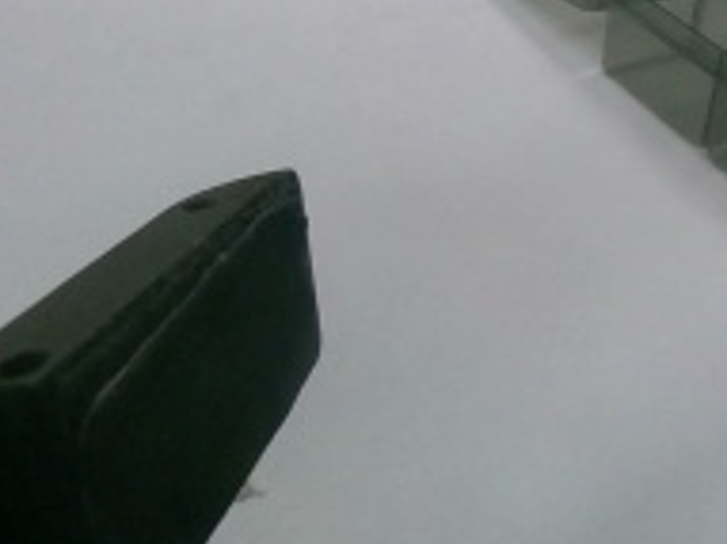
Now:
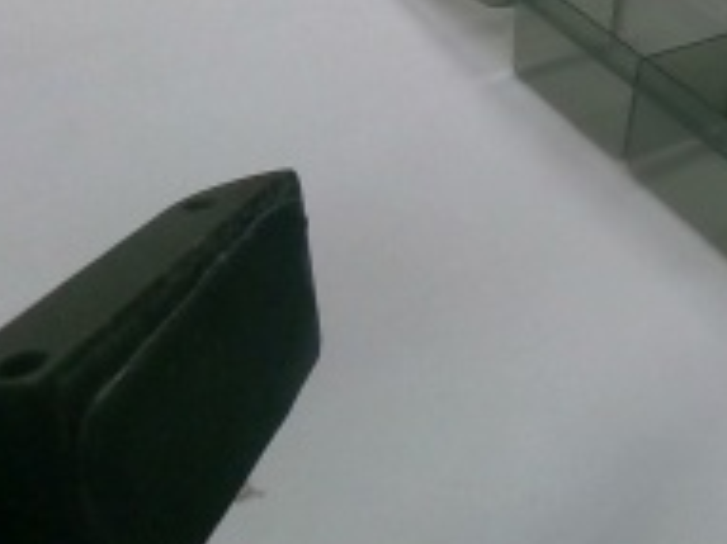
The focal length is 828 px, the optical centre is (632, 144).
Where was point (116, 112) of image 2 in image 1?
[265, 91]
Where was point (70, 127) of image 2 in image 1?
[230, 102]
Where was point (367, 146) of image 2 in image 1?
[477, 127]
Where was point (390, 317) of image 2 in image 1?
[503, 265]
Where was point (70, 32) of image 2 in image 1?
[223, 25]
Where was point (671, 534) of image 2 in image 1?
out of view
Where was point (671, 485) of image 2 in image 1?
out of view
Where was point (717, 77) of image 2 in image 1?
out of view
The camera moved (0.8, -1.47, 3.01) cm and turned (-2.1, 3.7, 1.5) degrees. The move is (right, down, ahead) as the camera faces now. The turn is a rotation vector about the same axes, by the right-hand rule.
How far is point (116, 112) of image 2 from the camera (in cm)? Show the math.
Same point in image 1: (265, 91)
Lens distortion: small
Without the rotation = (265, 91) rotated by (2.1, -3.7, -1.5) degrees = (196, 69)
Disparity in x = 196 - 116 = 80 px
Pixels from centre = 196 - 632 = -436 px
Depth = (focal length × move right - pixels from centre × move ahead) / disparity = (828 × 0.8 - (-436) × 3.01) / 80 = (662.4 - (-1312.36)) / 80 = 1974.76 / 80 = 24.7 cm
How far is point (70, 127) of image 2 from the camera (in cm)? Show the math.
Same point in image 1: (230, 102)
Lens distortion: small
Without the rotation = (230, 102) rotated by (2.1, -3.7, -1.5) degrees = (159, 81)
Disparity in x = 159 - 70 = 89 px
Pixels from centre = 159 - 632 = -473 px
Depth = (focal length × move right - pixels from centre × move ahead) / disparity = (828 × 0.8 - (-473) × 3.01) / 89 = (662.4 - (-1423.73)) / 89 = 2086.13 / 89 = 23.4 cm
